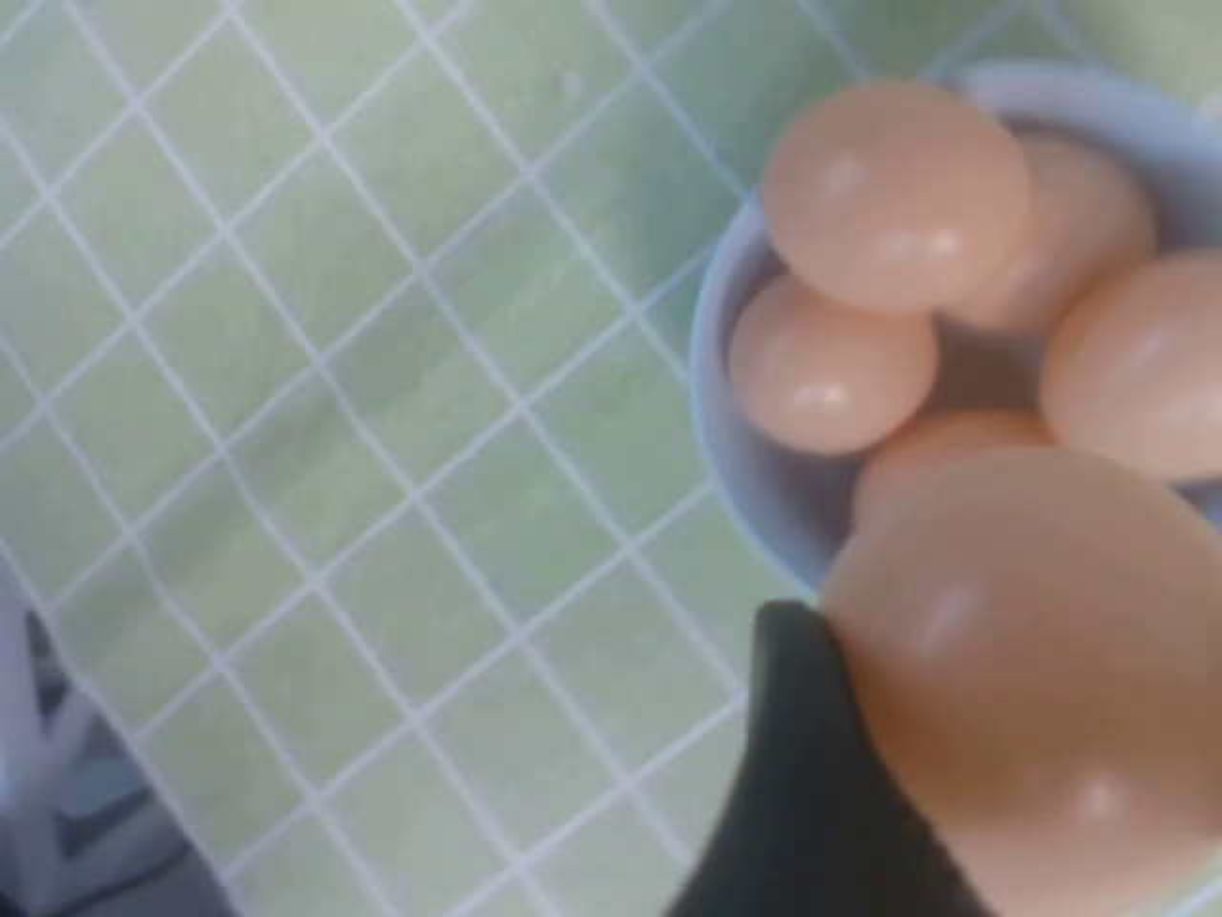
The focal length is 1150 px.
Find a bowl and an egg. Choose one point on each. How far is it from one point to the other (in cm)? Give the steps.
Bowl: at (787, 497), depth ≈ 26.1 cm
Egg: at (825, 377), depth ≈ 23.8 cm
Offset across the image ≈ 2.6 cm
Depth offset = 26.1 − 23.8 = 2.3 cm
Distance = √(offset across the image² + depth offset²) = √(2.6² + 2.3²) = 3.5 cm
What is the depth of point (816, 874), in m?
0.067
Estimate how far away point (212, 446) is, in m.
0.345
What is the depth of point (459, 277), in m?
0.320
